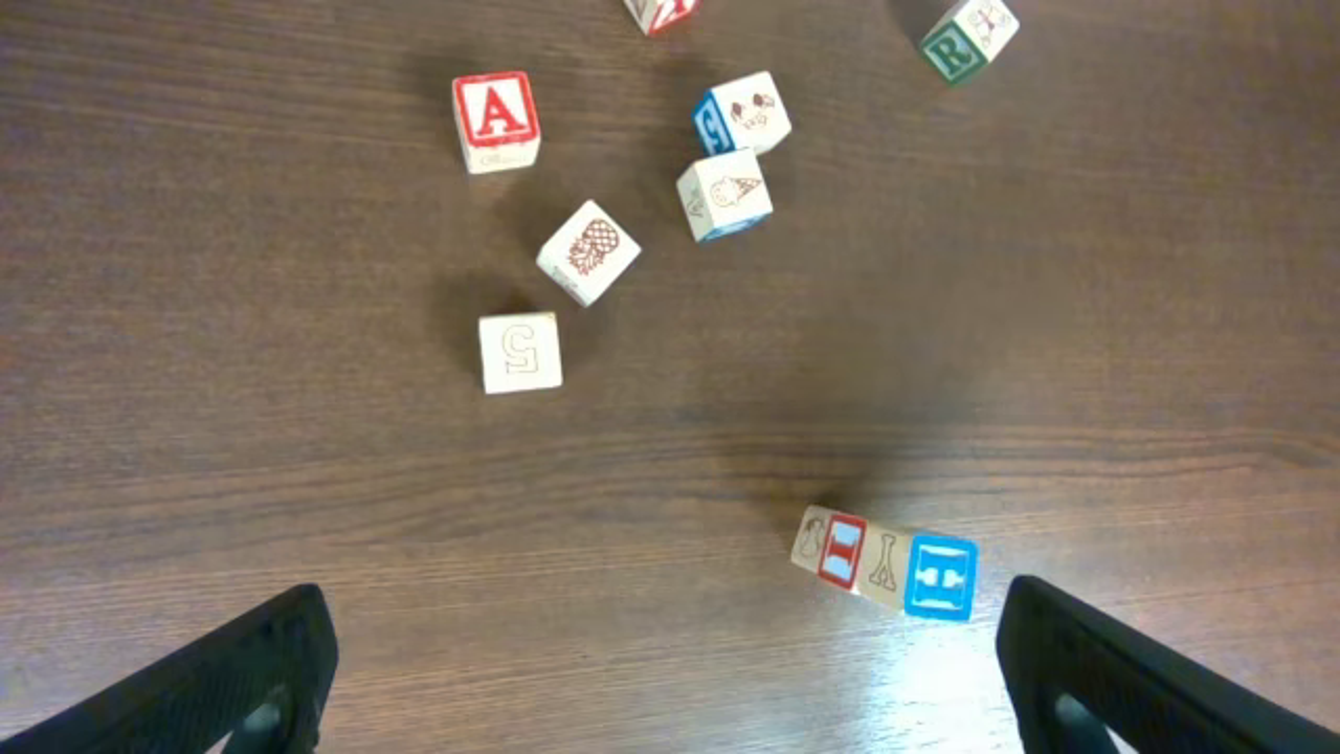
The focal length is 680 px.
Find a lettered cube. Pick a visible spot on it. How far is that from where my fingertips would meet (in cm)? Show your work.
Where the fingertips would meet: pixel (664, 619), depth ≈ 9.5 cm
Lettered cube: pixel (589, 252), depth ≈ 28.5 cm
Ahead = object depth - fingertip depth = 28.5 - 9.5 = 19.0 cm
Right of the fingertips ≈ -3.3 cm
Down from the fingertips ≈ -8.7 cm
Straight-line distance = sqrt(ahead^2 + right^2 + down^2) = sqrt(19.0^2 + (-3.3)^2 + (-8.7)^2) = 21.2 cm
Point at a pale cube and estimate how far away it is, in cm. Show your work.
Pixel: (518, 336)
Edge pixels: (517, 314), (523, 391)
Size in pixels = sqrt((523 - 517)^2 + (391 - 314)^2) = 77 px
Actual size ≈ 3.1 cm
Distance = focal length * actual size / size in pixels = 680 * 3.1 / 77 = 27.4 cm
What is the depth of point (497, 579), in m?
0.29
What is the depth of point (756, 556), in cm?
32.9
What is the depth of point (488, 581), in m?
0.29
